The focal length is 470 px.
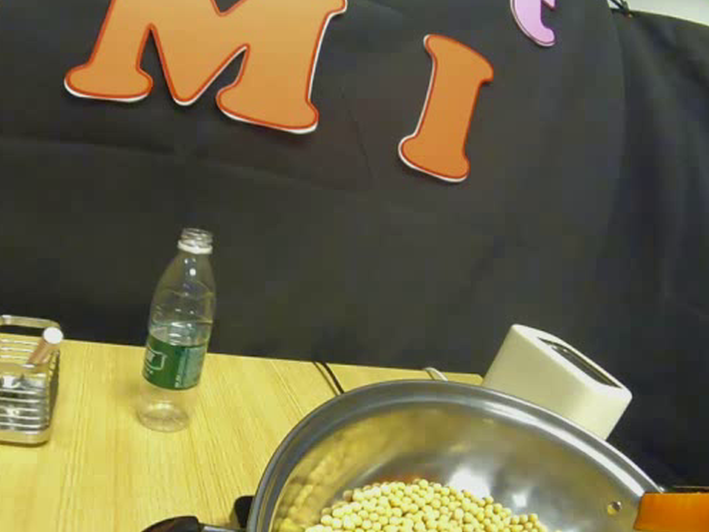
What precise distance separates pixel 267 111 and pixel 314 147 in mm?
94

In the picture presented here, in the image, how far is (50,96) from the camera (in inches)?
19.01

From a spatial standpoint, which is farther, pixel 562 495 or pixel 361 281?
pixel 361 281

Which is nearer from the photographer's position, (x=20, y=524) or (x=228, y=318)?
(x=20, y=524)

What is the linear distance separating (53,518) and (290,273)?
1.770 ft

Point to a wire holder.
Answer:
[14,381]

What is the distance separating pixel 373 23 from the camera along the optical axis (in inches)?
26.33

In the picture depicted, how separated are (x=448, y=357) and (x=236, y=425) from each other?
589 mm

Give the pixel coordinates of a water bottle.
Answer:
(177, 324)

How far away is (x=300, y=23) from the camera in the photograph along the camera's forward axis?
0.61 metres

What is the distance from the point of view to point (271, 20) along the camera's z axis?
0.59 metres

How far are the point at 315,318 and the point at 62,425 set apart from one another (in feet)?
1.56

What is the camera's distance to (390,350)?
864 mm

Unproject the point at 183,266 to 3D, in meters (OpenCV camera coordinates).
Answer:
(-0.155, -0.002, 0.397)

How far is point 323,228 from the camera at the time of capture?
0.73 meters

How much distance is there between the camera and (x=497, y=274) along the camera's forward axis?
0.93m

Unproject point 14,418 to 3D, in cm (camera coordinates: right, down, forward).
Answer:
(-29.0, 14.7, 29.3)

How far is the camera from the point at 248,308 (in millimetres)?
707

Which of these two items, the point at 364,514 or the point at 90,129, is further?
the point at 90,129

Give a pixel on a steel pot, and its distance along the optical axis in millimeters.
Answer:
(425, 438), 257 millimeters
